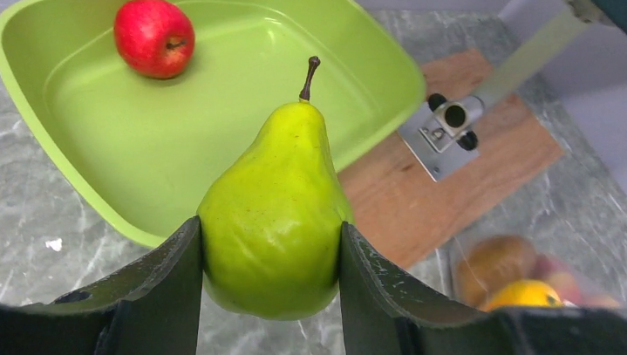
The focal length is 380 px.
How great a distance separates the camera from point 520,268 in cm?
36.0

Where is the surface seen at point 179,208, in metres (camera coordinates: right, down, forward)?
(-0.124, 0.029, 0.340)

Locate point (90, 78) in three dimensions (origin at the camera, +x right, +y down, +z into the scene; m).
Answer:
(-0.229, -0.102, 0.373)

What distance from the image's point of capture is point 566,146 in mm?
627

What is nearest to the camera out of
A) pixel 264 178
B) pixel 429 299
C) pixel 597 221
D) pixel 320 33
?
pixel 429 299

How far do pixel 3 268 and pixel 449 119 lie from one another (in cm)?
46.1

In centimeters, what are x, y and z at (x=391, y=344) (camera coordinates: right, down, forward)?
(1.3, 2.7, 6.1)

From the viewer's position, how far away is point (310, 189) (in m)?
0.137

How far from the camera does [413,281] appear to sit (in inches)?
3.52

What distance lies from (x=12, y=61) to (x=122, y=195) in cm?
13.2

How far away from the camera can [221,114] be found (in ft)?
1.328

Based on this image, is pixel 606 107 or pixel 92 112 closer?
pixel 92 112

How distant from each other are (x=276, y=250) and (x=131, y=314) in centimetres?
6.3

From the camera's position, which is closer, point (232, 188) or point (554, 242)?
point (232, 188)

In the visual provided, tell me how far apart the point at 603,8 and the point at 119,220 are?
28.7cm

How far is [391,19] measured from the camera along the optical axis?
0.616 metres

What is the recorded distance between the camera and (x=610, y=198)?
605 millimetres

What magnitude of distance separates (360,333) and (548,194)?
57.3 centimetres

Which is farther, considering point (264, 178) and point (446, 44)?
point (446, 44)

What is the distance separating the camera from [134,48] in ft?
1.150

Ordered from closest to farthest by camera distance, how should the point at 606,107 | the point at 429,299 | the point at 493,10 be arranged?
1. the point at 429,299
2. the point at 606,107
3. the point at 493,10

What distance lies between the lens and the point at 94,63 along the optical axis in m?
0.377

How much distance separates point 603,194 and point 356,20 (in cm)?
47.7
